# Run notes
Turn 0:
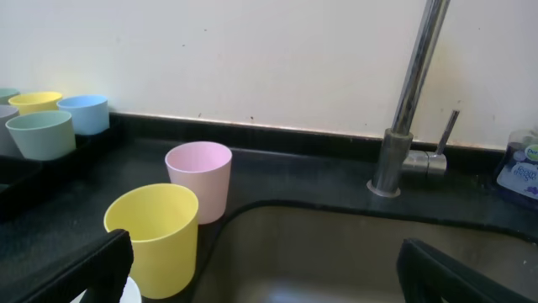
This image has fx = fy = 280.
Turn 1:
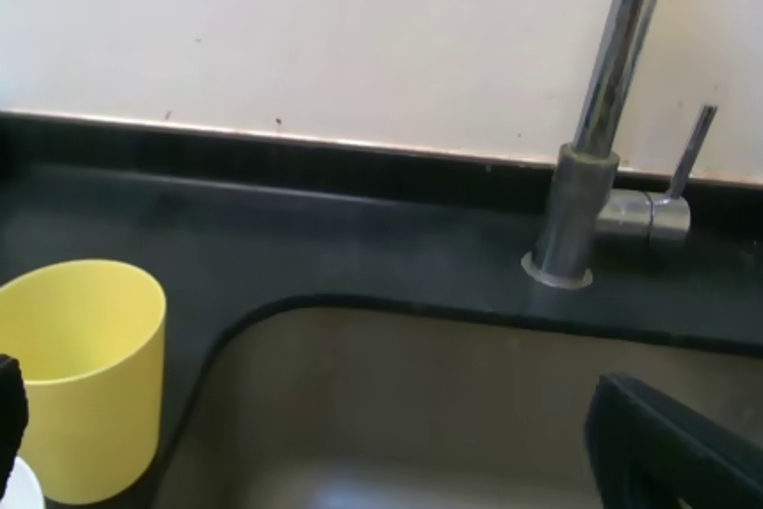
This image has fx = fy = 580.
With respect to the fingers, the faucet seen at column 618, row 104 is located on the right.
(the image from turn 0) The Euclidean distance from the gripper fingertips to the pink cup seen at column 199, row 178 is 20.7 cm.
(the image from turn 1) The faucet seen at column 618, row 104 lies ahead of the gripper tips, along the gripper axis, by 27.4 cm.
